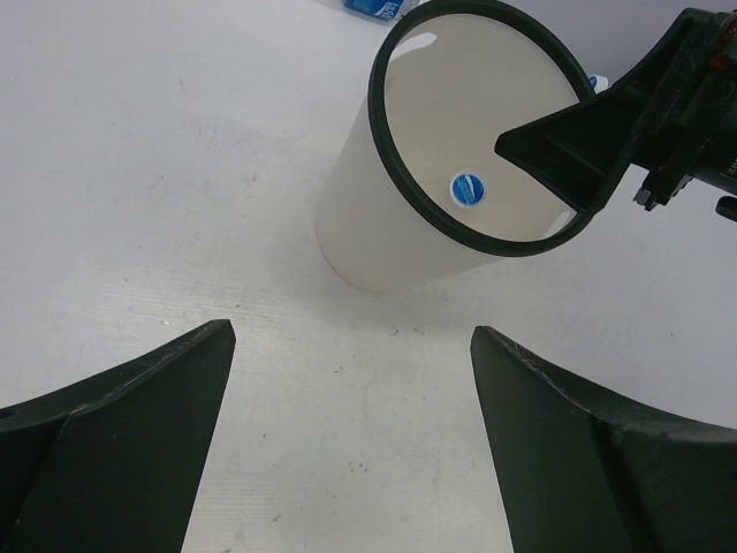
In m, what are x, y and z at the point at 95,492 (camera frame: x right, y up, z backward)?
(-0.046, -0.036, -0.076)

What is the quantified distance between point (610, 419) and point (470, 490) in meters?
0.49

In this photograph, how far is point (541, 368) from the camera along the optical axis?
104 mm

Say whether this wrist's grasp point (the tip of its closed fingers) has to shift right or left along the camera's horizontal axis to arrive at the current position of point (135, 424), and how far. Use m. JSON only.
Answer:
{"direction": "left", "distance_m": 0.041}

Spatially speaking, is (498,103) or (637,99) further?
(498,103)

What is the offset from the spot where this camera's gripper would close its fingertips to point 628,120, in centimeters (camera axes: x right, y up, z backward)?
(13.8, 9.9, -7.8)

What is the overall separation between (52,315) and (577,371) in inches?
23.71

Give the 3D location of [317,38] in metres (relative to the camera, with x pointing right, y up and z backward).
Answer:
(-0.062, 0.311, -0.575)

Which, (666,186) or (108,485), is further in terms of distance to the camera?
(666,186)

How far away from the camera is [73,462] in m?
0.07

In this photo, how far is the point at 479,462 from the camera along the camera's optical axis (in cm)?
52.0

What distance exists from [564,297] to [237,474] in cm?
46.2

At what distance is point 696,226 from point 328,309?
2.103ft

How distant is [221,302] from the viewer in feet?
1.53

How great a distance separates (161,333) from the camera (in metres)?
0.44

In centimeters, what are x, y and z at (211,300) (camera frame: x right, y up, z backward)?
(-15.8, -1.9, -46.3)

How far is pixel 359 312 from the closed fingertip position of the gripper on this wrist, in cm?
36.3

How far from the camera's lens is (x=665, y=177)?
9.46 inches

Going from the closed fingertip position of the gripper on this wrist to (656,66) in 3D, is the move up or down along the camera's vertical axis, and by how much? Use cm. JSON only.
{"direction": "up", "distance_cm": 11.9}

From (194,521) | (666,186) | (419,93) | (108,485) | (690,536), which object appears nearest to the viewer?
(690,536)

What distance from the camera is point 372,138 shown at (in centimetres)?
29.6

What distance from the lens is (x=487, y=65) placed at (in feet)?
1.17

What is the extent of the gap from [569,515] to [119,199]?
488 millimetres

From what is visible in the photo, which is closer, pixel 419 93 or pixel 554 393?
pixel 554 393

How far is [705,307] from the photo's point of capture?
701mm

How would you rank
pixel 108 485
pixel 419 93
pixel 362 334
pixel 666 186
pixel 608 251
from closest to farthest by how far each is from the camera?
pixel 108 485 → pixel 666 186 → pixel 419 93 → pixel 362 334 → pixel 608 251

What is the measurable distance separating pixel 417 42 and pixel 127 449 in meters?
0.34
